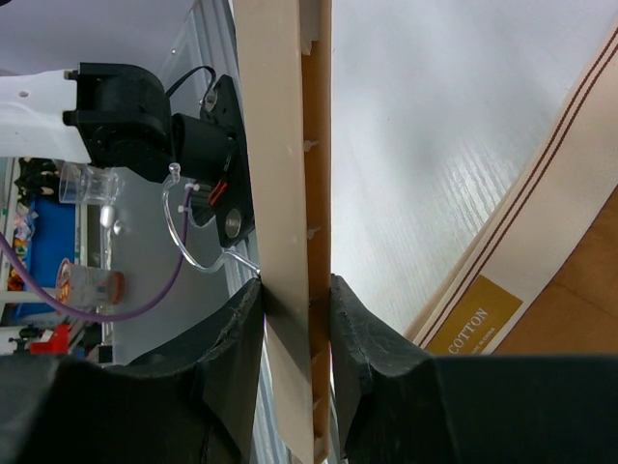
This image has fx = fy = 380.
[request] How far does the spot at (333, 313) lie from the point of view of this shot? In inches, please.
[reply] 4.2
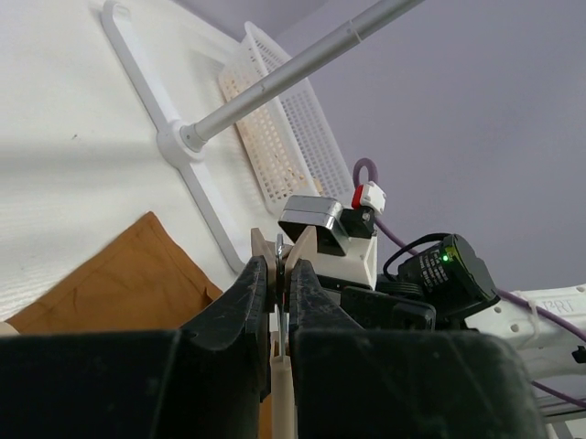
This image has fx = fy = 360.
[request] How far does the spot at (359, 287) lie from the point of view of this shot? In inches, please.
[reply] 9.4
